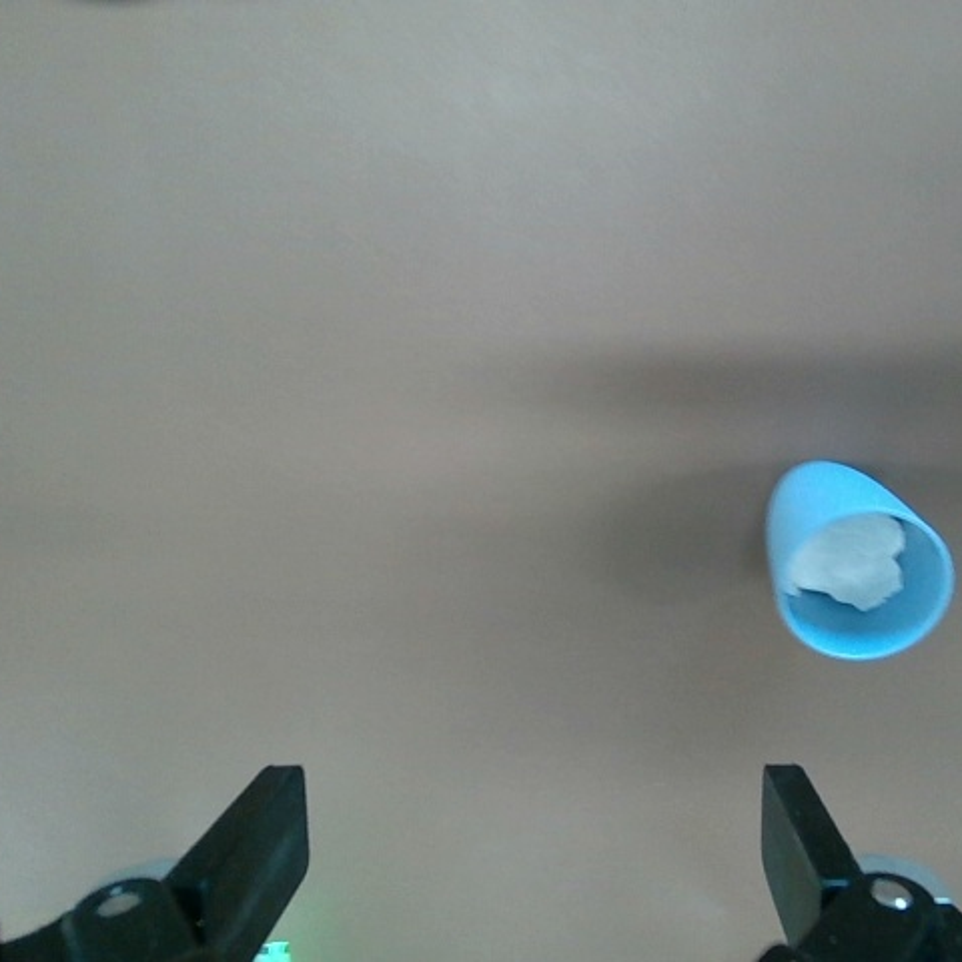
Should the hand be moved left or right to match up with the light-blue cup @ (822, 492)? right
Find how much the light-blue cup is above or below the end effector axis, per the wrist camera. 41 mm up
